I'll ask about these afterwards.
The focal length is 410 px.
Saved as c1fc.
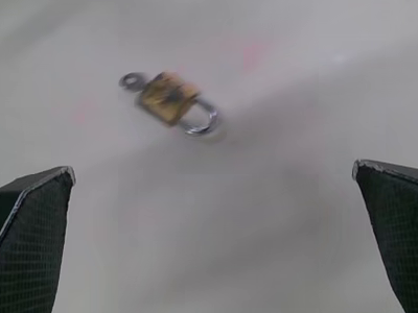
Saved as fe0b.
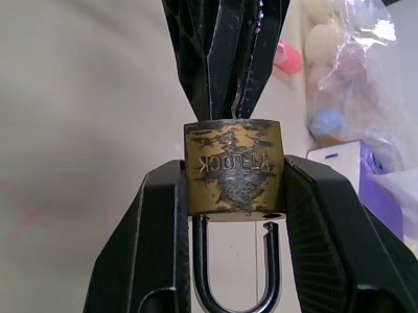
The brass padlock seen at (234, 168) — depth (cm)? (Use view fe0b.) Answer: The camera is 9.2 centimeters from the brass padlock seen at (234, 168).
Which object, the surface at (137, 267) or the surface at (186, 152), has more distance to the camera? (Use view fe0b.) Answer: The surface at (186, 152) is further away.
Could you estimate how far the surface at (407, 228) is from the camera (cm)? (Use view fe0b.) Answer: The depth is 45.5 centimeters.
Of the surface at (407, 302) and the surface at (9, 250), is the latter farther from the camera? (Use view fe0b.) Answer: Yep.
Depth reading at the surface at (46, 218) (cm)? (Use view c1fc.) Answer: The depth is 8.0 centimeters.
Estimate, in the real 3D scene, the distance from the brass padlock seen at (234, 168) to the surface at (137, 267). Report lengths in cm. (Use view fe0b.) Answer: Looks like 3.7 centimeters.
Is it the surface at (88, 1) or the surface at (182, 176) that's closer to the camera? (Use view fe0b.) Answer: The closer one is the surface at (182, 176).
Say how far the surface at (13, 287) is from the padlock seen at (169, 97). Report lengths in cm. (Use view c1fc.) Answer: Around 16.0 centimeters.
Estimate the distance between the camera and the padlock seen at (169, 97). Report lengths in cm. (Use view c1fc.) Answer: It's about 21.6 centimeters away.
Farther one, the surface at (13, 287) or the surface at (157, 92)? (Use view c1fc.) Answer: the surface at (157, 92)
